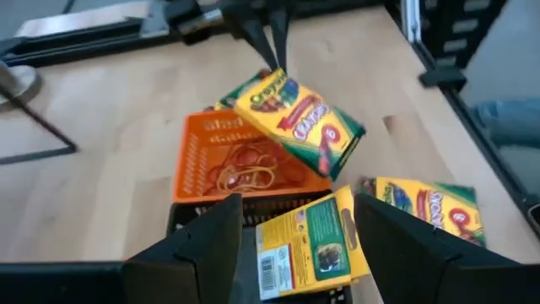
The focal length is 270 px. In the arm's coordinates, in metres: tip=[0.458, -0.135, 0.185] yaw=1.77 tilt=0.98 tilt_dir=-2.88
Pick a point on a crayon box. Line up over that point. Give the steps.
Crayon box: pixel (308, 245)
Where the gripper would land: (301, 279)
Offset right in the picture ≈ 0.007 m
Offset up in the picture ≈ 0.026 m
Picture right, in the arm's axes = (cos(yaw), sin(yaw)) = (cos(1.77), sin(1.77)) = (-0.198, 0.980)
Picture up, in the arm's axes = (-sin(yaw), cos(yaw)) = (-0.980, -0.198)
Move = offset right * picture right + offset up * picture up = 0.007 * (-0.198, 0.980) + 0.026 * (-0.980, -0.198) = (-0.027, 0.002) m
Goal = tip + move = (0.458, -0.135) + (-0.027, 0.002) = (0.431, -0.133) m
Distance to move = sqrt((-0.027)^2 + 0.002^2) = 0.027 m
Already lined up (within 0.02 m)? 0.027 >= 0.02, so no
